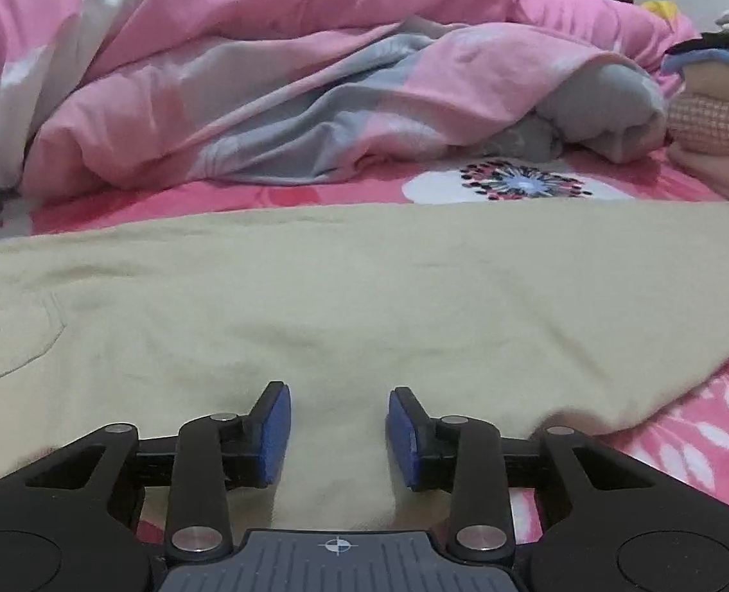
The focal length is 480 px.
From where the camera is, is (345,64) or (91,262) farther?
(345,64)

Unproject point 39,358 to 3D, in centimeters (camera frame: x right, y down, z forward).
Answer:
(-14.1, 2.8, 17.4)

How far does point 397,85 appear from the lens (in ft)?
1.419

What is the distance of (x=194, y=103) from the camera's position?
0.384 meters

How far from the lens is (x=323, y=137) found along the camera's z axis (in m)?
0.428

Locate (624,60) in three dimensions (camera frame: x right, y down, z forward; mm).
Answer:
(295, -260, 435)

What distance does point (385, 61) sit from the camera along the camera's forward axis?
0.448 m

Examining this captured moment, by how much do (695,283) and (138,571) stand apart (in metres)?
0.314

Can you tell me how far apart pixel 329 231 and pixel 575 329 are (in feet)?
0.517

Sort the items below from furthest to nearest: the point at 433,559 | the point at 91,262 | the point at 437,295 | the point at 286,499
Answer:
the point at 91,262 → the point at 437,295 → the point at 286,499 → the point at 433,559

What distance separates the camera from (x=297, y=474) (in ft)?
0.430

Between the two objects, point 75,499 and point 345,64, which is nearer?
point 75,499

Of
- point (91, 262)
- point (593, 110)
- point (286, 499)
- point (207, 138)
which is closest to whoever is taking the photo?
point (286, 499)

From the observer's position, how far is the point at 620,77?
434 mm

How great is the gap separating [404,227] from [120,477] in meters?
0.253

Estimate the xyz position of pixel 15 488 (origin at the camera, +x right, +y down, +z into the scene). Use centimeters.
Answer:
(-5.9, 3.3, 6.1)

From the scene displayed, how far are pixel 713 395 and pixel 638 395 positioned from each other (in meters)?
0.051

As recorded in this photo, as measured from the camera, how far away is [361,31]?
1.451 ft

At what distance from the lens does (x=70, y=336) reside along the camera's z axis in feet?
0.626

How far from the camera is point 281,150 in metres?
0.420

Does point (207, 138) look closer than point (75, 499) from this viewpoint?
No

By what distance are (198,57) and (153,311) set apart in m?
0.277

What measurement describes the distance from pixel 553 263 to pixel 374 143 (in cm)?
23.1
